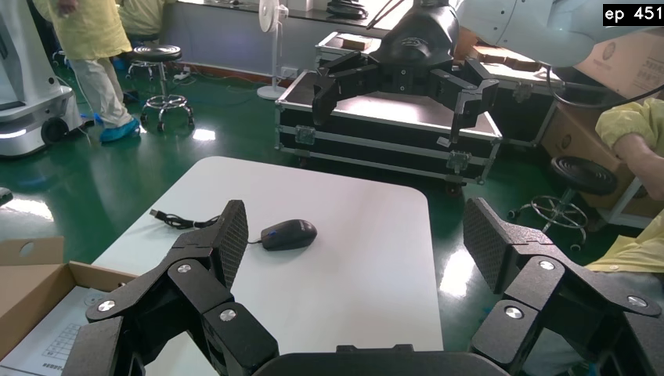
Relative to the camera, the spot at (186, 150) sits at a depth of 236 cm.
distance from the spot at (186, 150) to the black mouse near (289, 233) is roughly 197 cm
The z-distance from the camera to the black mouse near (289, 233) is 66 cm.
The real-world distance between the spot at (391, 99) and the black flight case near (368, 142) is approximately 37 cm.
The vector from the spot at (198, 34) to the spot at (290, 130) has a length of 229 cm.
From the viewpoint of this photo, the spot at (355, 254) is 67 cm away.
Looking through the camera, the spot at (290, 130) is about 203 cm away.
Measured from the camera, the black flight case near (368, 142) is 206 cm away.
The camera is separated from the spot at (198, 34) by 354 cm.
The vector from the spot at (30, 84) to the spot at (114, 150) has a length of 56 cm.
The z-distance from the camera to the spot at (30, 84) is 203 cm.
